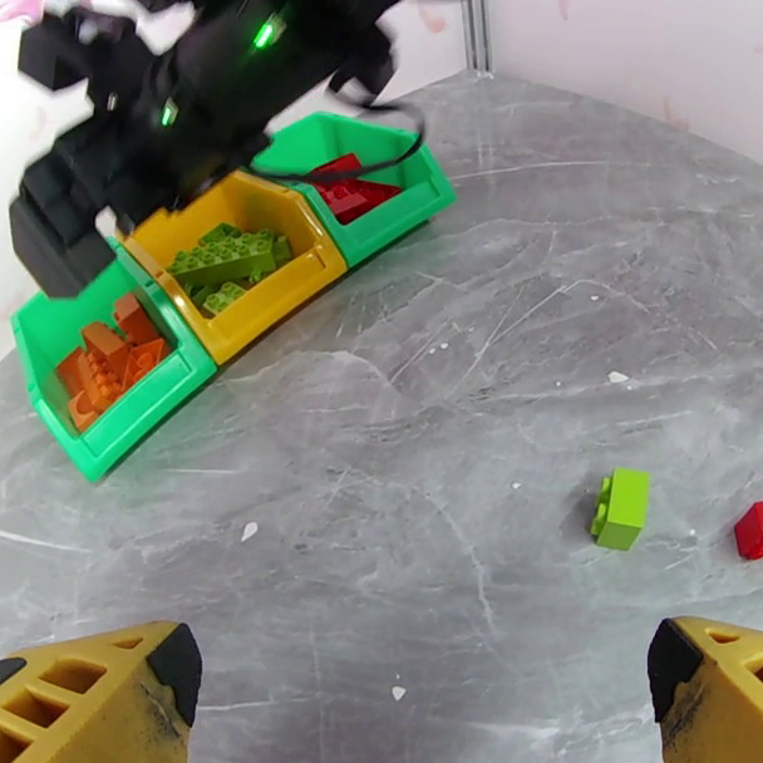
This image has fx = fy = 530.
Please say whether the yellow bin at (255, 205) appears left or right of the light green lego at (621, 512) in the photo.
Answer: Left.
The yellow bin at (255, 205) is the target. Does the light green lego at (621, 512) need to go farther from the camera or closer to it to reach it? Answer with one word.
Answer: Farther.
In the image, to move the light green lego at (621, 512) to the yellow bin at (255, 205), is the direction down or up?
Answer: Up.
